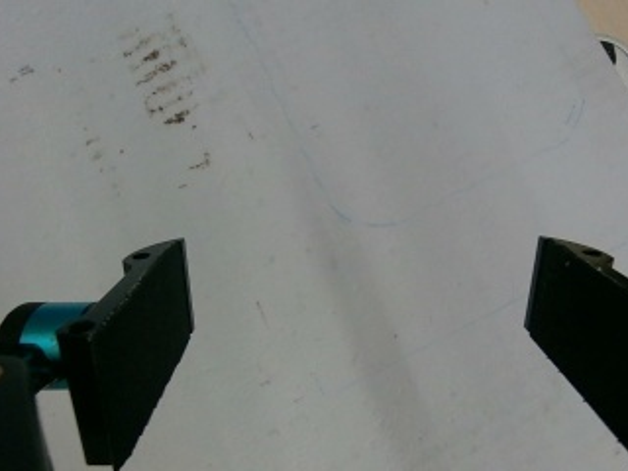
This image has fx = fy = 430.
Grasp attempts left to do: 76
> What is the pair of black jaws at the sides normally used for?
Gripping objects
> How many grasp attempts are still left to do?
76 grasp attempts
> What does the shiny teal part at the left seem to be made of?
Metal
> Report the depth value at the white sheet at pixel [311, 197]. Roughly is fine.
26cm.
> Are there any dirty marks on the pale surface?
Yes, there are
